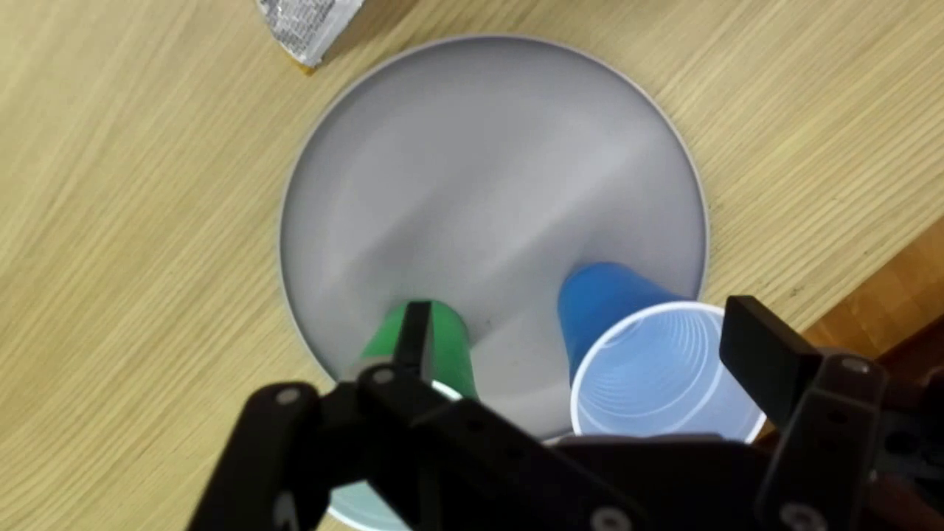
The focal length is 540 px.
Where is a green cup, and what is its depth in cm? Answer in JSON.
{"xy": [450, 339], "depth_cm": 30.4}
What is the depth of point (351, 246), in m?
0.34
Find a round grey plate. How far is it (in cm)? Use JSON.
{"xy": [487, 163], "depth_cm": 32.3}
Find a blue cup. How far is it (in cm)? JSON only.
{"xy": [604, 303], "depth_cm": 27.3}
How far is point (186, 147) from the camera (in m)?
0.33
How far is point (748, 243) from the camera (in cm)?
33.7
